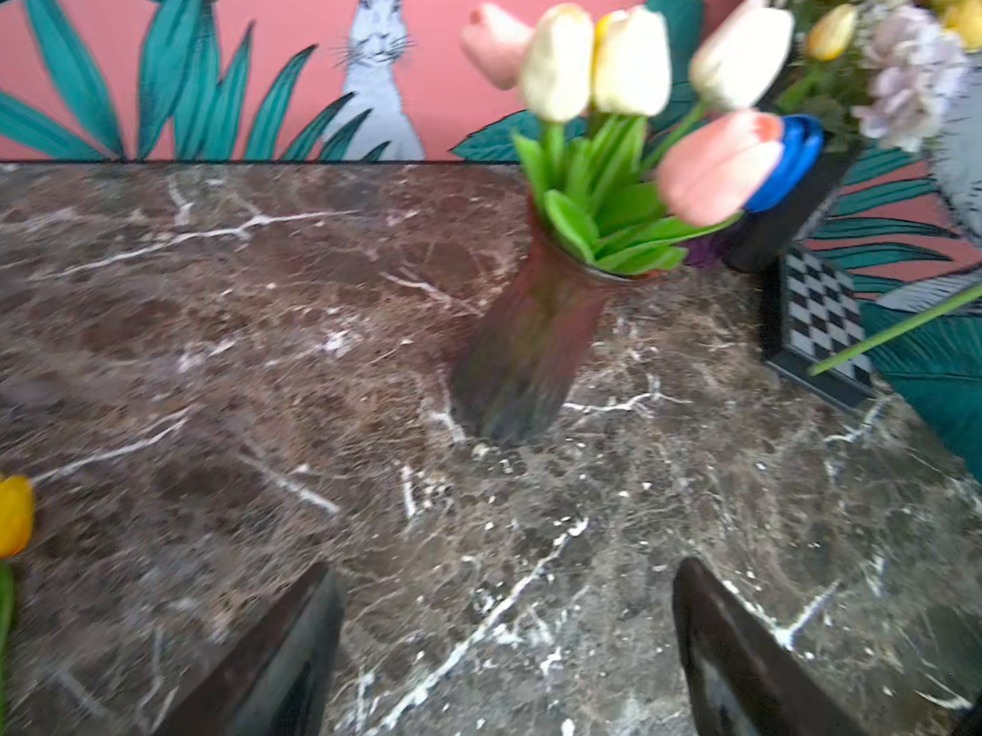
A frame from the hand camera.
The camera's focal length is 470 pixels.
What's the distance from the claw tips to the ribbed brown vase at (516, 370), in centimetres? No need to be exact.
25
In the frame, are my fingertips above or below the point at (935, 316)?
below
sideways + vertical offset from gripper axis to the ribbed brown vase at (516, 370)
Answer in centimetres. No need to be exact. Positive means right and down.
1, 10
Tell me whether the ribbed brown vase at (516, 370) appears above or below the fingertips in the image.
above
